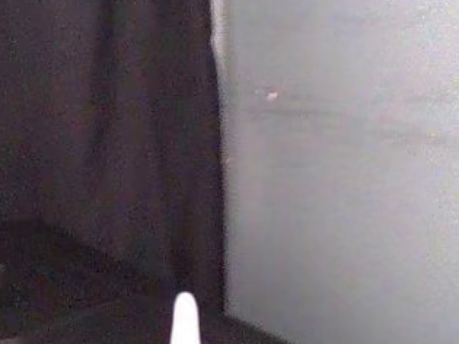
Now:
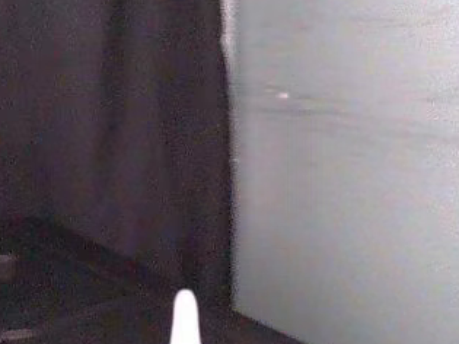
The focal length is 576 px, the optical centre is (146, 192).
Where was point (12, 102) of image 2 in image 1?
[2, 105]
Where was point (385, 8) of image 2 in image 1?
[373, 8]
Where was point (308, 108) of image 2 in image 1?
[298, 108]
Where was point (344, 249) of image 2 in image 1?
[335, 248]
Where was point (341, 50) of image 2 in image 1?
[330, 50]
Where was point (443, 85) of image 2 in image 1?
[431, 85]
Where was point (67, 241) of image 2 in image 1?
[59, 243]
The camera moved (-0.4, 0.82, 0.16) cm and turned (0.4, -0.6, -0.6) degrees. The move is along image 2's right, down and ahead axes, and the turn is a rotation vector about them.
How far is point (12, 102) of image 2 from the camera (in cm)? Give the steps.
Same point in image 1: (2, 105)
Lens distortion: small
Without the rotation = (2, 105) rotated by (-0.4, 0.6, 0.6) degrees = (9, 108)
Shift in y = 108 − 102 = 6 px, too small to triangulate
Estimated depth ≈ 85.7 cm
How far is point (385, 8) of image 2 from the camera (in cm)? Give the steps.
Same point in image 1: (373, 8)
Lens distortion: small
Without the rotation = (373, 8) rotated by (-0.4, 0.6, 0.6) degrees = (381, 14)
Shift in y = 14 − 8 = 6 px, too small to triangulate
Estimated depth ≈ 71.5 cm
